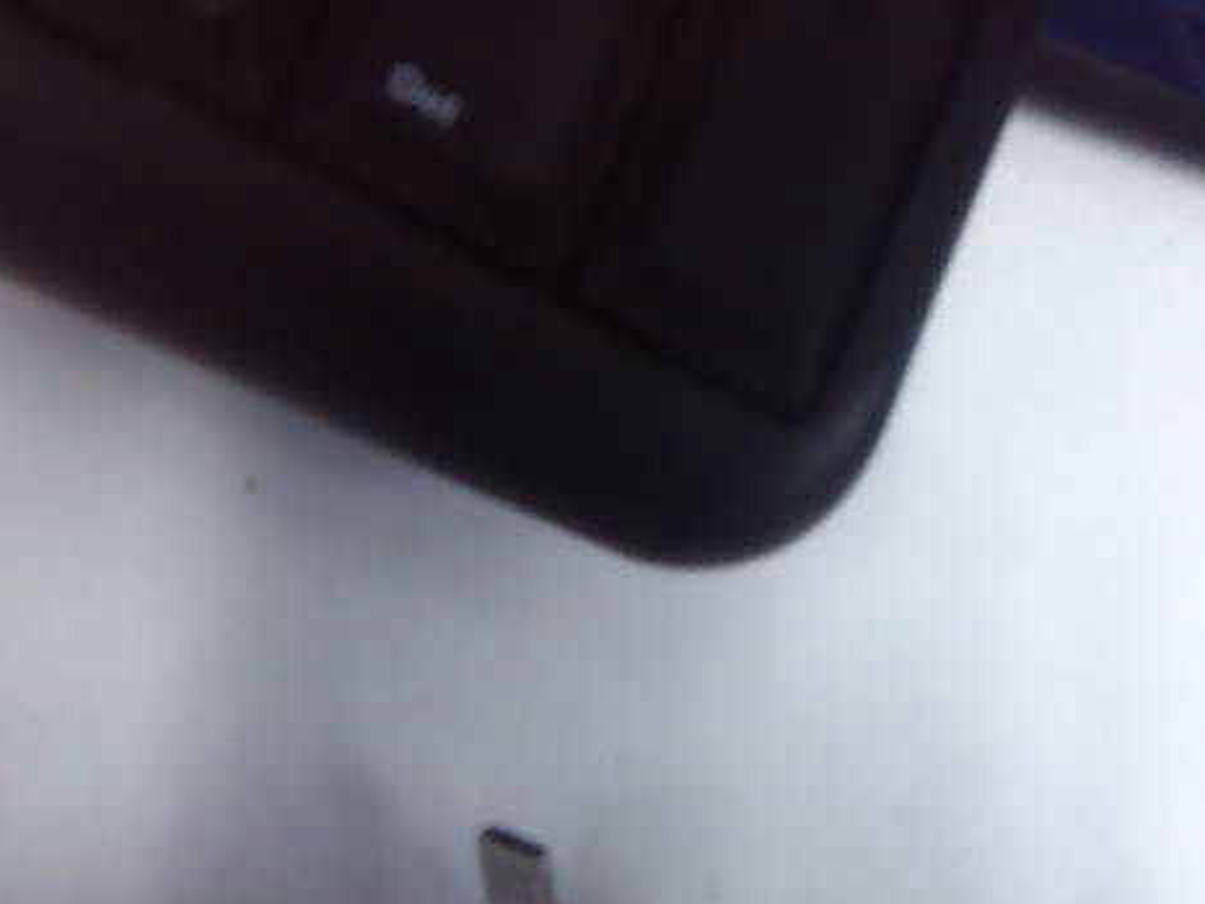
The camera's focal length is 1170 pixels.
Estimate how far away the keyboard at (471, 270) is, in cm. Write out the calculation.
Actual size ≈ 6.2 cm
Endpoints: (1, 270), (941, 270)
Size in the image = 941 - 1 = 940 px
Distance from the camera = focal length × actual size / size in the image = 1170 × 6.2 / 940 = 7.7 cm
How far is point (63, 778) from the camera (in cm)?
9.5
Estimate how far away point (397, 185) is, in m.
0.071
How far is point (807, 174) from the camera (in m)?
0.080
